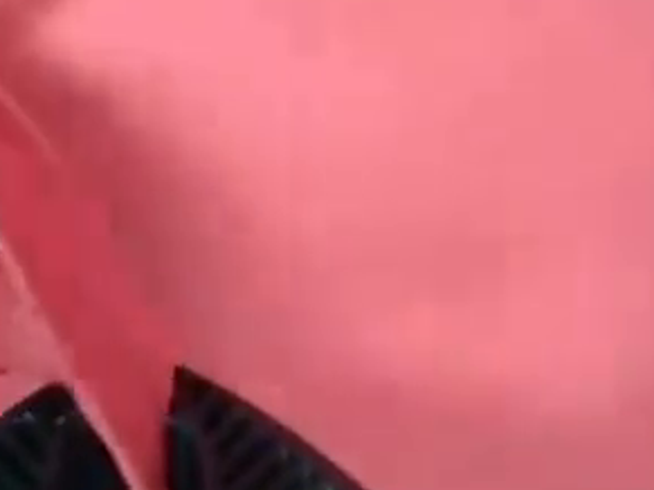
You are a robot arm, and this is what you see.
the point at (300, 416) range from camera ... 15.7 centimetres.
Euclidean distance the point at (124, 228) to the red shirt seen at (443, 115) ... 4.7 centimetres.
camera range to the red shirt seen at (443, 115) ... 13.7 centimetres.
